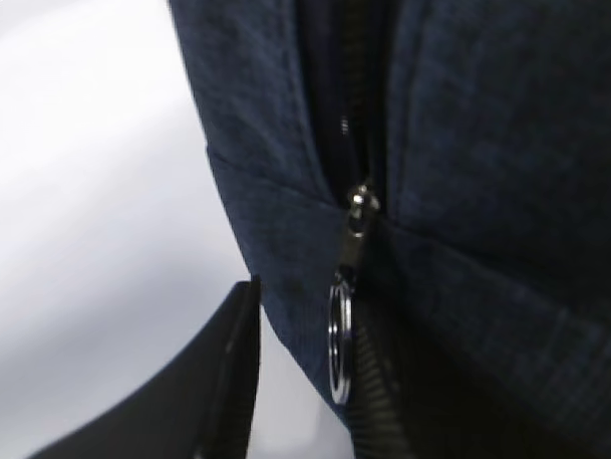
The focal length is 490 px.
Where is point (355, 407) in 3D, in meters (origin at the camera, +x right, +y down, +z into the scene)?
(0.010, 0.036, 0.103)

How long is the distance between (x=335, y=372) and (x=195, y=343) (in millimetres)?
39

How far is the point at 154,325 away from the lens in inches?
8.00

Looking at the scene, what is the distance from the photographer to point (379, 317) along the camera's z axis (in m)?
0.096

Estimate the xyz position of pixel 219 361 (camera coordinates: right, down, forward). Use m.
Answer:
(-0.014, 0.022, 0.083)

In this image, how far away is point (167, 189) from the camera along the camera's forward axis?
0.264m

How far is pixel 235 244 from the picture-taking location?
0.743ft

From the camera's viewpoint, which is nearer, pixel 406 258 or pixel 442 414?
pixel 442 414

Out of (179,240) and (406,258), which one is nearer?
(406,258)

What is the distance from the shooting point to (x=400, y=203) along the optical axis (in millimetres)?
86

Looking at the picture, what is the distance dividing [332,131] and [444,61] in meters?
0.026

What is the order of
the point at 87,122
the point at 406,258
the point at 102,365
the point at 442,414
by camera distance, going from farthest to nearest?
1. the point at 87,122
2. the point at 102,365
3. the point at 406,258
4. the point at 442,414

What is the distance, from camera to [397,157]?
79mm

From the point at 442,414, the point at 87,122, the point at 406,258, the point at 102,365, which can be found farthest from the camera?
the point at 87,122

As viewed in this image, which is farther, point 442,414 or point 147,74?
point 147,74

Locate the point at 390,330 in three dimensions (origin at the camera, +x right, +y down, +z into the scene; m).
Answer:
(0.016, 0.019, 0.092)

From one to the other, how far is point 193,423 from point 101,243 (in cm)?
19.7

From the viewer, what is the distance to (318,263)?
117 millimetres

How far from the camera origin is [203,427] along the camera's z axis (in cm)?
6.5

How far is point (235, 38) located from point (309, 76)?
1.6 cm

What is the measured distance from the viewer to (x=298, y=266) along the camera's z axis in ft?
0.407

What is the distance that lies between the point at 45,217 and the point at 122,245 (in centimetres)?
5.7

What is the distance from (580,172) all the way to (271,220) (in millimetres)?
72
